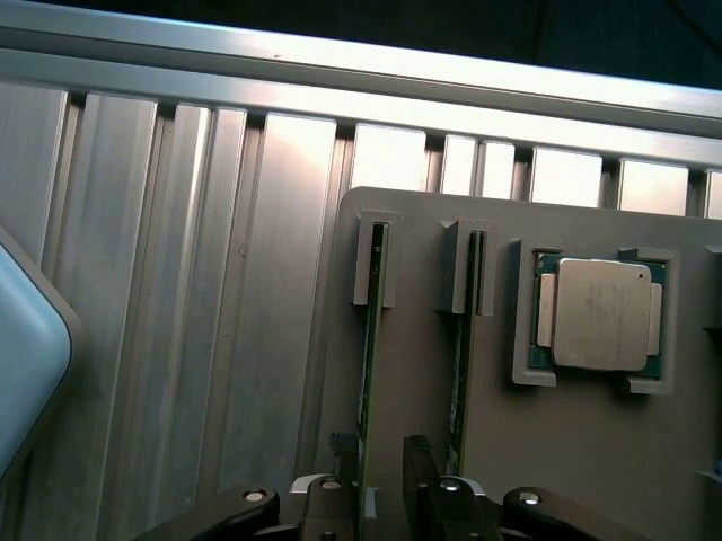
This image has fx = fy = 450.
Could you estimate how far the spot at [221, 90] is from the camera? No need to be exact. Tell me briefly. That's 20 cm.
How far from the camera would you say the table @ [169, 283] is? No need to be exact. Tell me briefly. Roughly 19 cm from the viewpoint.
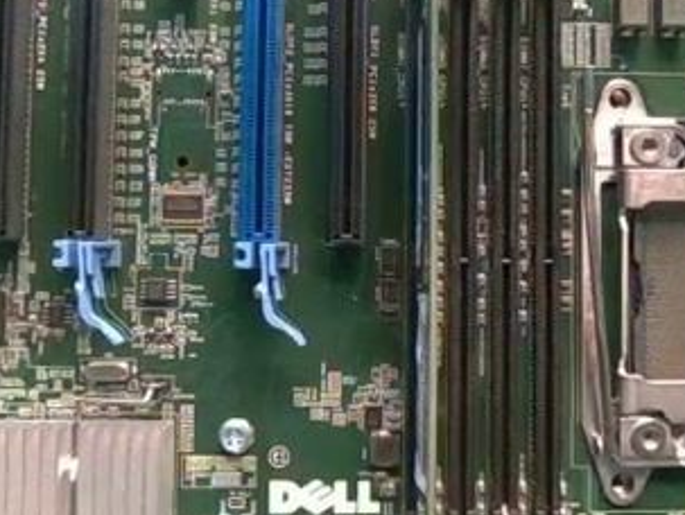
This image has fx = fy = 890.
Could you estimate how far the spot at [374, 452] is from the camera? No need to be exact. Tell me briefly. That's 22 cm.
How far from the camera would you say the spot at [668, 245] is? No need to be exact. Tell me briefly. Roughly 21 cm from the viewpoint.
